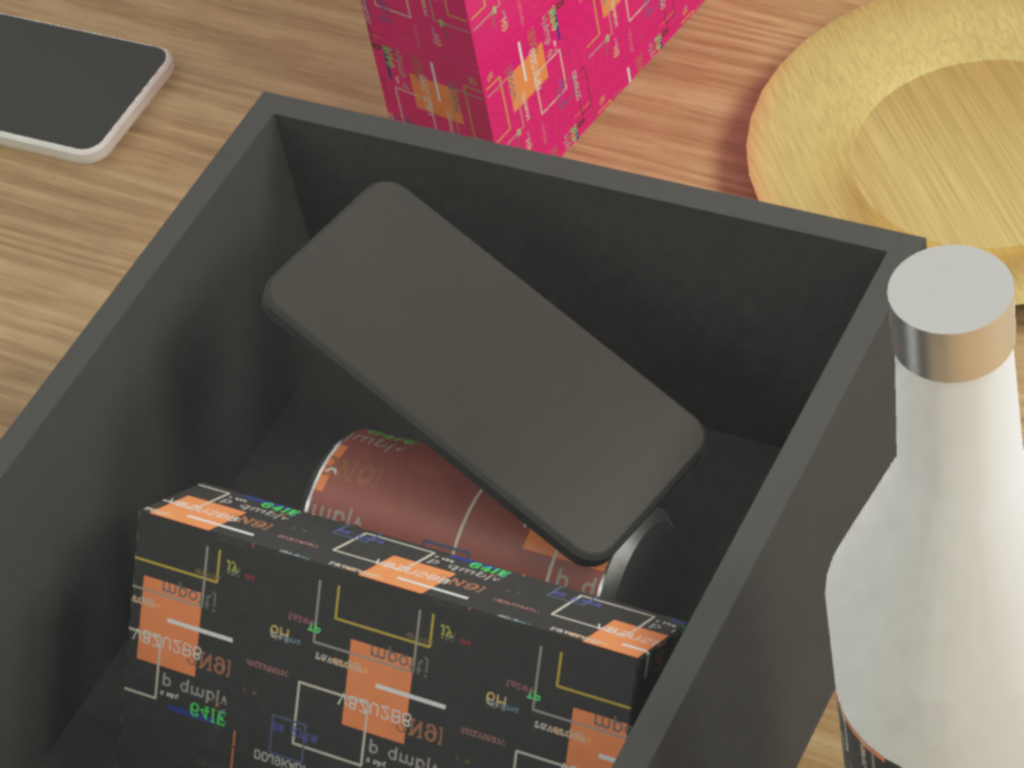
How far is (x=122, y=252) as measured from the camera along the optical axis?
3.866 ft

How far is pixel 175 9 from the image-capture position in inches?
50.57

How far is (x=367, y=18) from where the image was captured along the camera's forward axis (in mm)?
1123

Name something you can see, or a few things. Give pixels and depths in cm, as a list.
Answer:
- phone (486,372): 95.2 cm

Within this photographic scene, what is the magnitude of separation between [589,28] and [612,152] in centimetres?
5.3

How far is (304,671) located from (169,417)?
143 mm

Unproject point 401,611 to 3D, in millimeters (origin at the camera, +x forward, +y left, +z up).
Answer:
(898, 35, -72)

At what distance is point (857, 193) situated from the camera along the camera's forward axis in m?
1.129

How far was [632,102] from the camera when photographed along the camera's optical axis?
3.917 feet

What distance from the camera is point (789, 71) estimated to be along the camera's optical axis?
3.841 feet

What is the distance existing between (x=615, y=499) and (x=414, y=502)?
0.242ft

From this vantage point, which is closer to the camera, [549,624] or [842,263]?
[549,624]

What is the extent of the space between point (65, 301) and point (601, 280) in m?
0.258

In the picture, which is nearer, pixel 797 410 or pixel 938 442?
pixel 938 442

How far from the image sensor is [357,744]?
0.916 m

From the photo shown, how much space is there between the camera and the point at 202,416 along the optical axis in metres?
1.043

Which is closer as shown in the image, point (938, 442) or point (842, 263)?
point (938, 442)

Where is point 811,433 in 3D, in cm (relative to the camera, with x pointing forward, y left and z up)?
(89.2, -9.5, -1.6)
